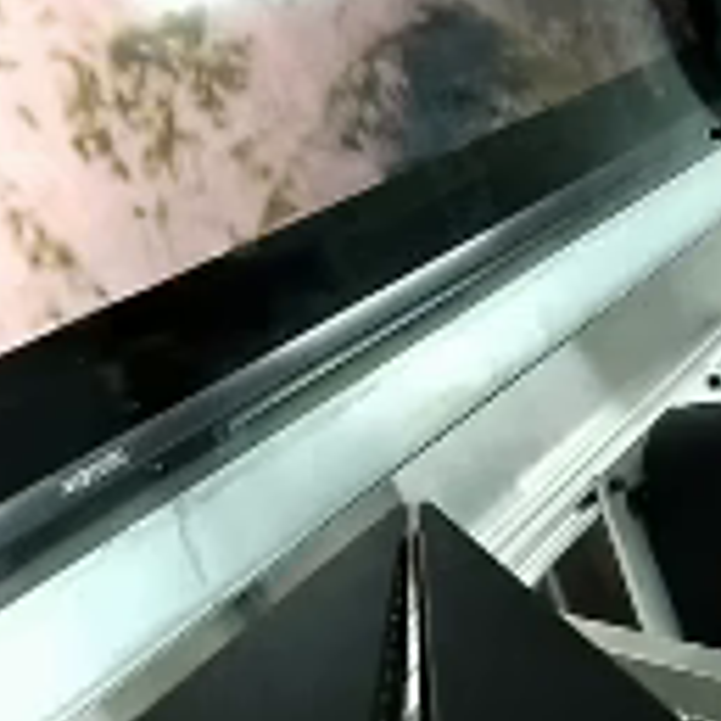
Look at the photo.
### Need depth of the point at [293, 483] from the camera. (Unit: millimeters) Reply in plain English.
The depth of the point at [293, 483] is 495 mm.

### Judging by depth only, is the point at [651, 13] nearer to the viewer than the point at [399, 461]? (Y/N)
N

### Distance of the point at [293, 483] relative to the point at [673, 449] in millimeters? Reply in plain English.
Measured in 3D, the distance from the point at [673, 449] to the point at [293, 483] is 236 mm.

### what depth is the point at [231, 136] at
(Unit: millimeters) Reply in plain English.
The point at [231, 136] has a depth from the camera of 528 mm.

